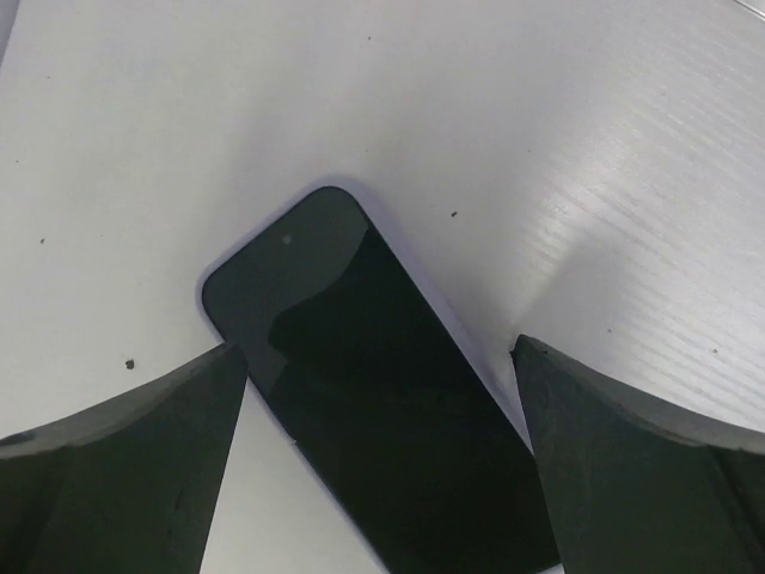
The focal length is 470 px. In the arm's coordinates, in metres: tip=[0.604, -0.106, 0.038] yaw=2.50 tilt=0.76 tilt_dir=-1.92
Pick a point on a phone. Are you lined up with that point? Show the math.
Phone: pixel (371, 396)
Going straight down, the gripper lands at: (384, 343)
Offset right in the picture ≈ -0.006 m
Offset up in the picture ≈ -0.019 m
Picture right, in the arm's axes = (cos(yaw), sin(yaw)) = (cos(2.50), sin(2.50)) = (-0.801, 0.598)
Picture up, in the arm's axes = (-sin(yaw), cos(yaw)) = (-0.598, -0.801)
Move = offset right * picture right + offset up * picture up = -0.006 * (-0.801, 0.598) + (-0.019) * (-0.598, -0.801) = (0.016, 0.012) m
Goal = tip + move = (0.604, -0.106) + (0.016, 0.012) = (0.620, -0.094) m
Distance to move = sqrt(0.016^2 + 0.012^2) = 0.02000 m
Lined up (within 0.02 m)? 0.02000 >= 0.02, so no
